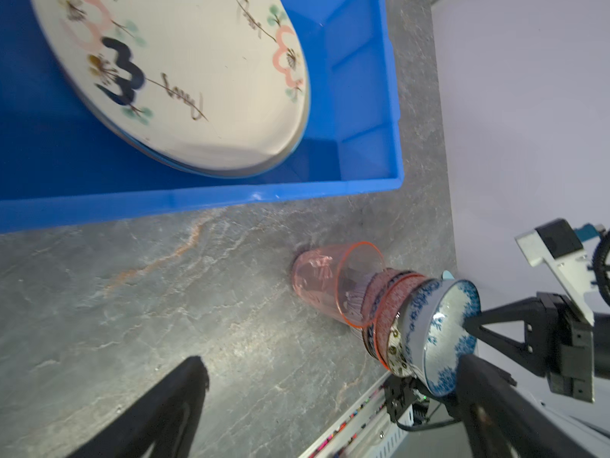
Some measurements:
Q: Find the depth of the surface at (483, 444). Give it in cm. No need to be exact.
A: about 8 cm
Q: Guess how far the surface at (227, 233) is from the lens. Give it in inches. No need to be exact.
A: about 11 in
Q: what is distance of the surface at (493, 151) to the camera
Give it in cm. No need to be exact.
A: about 55 cm
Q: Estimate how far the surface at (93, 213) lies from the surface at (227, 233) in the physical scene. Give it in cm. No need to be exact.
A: about 14 cm
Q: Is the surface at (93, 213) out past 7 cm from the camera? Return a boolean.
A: true
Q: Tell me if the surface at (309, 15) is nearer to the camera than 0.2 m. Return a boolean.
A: false
